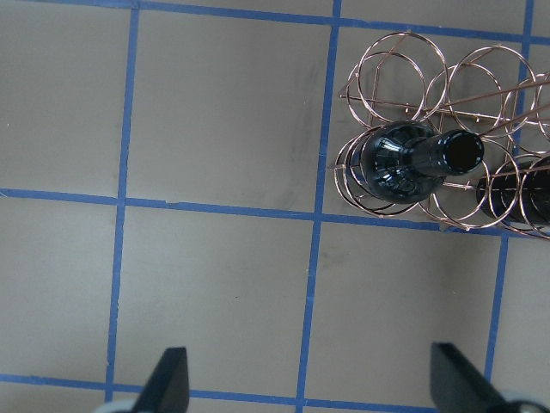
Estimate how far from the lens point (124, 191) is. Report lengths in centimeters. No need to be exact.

50 centimeters from the camera.

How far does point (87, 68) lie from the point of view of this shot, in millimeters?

It's roughly 487 millimeters from the lens.

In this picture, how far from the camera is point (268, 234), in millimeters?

That's 500 millimeters.

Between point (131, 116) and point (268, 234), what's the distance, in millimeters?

They're about 222 millimeters apart.

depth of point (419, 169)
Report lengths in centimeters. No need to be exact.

Somewhere near 29 centimeters.

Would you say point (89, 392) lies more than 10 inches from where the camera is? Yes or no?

Yes

